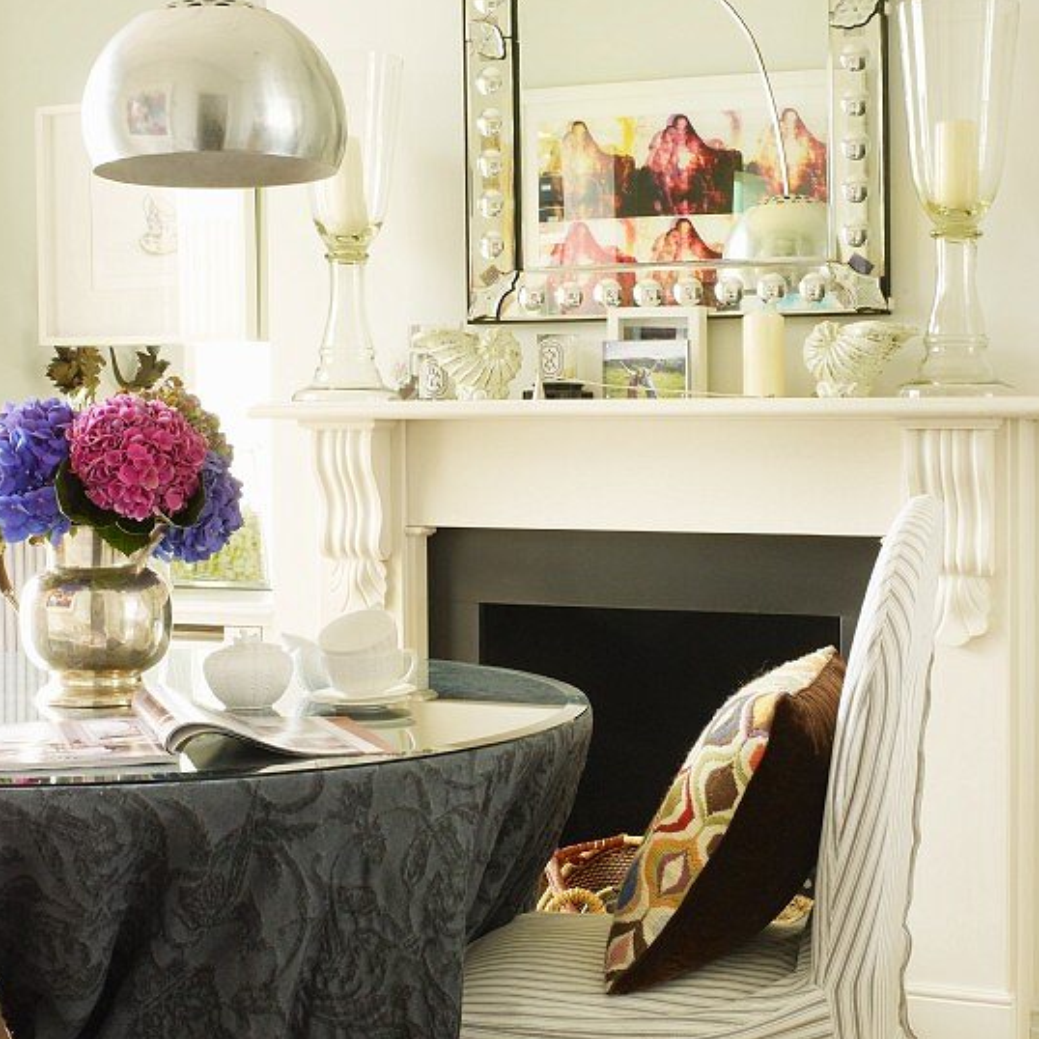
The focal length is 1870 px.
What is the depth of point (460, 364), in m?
3.676
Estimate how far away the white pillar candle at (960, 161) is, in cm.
320.5
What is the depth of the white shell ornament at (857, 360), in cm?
335.4
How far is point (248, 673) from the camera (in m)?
2.383
